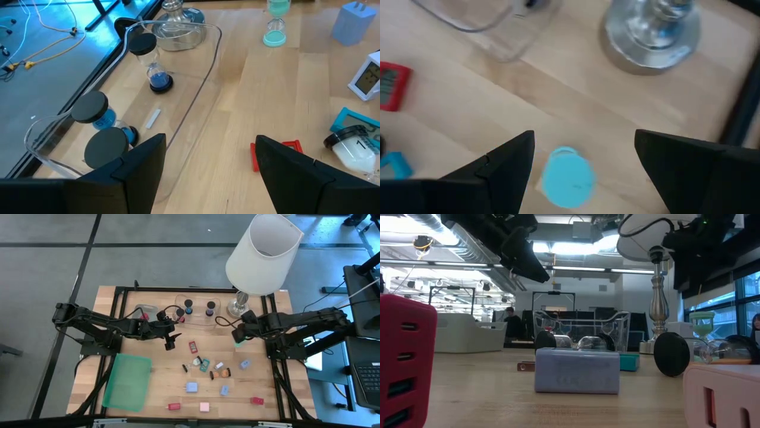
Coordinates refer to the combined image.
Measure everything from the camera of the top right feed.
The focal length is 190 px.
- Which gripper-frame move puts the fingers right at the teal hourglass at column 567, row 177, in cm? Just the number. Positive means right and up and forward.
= (-1.2, -5.4, +3.2)
